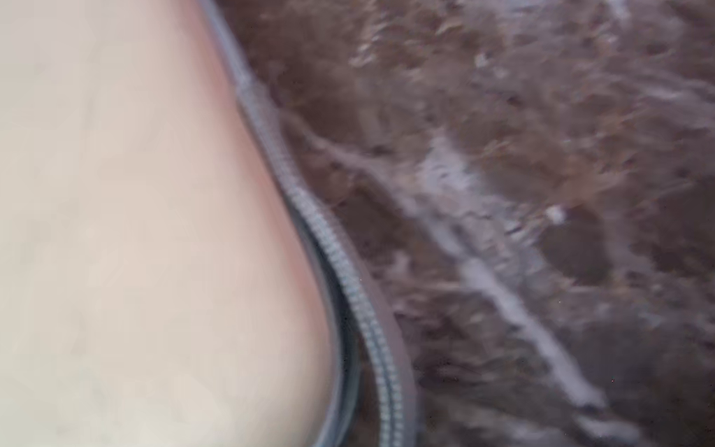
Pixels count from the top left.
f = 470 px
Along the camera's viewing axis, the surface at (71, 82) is 7.4 cm out.
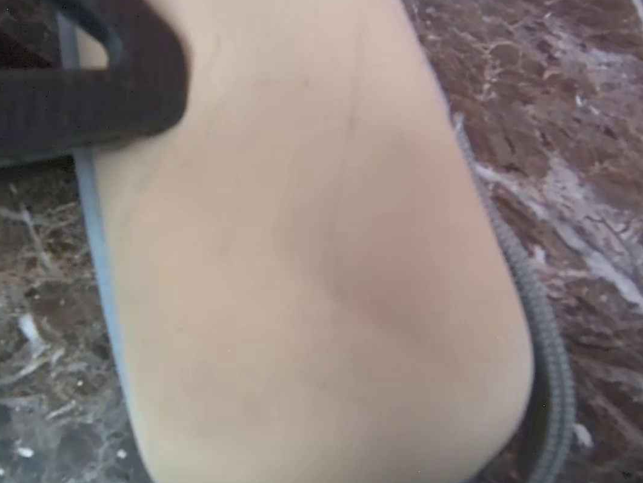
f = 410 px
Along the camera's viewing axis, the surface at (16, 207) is 10.8 cm out.
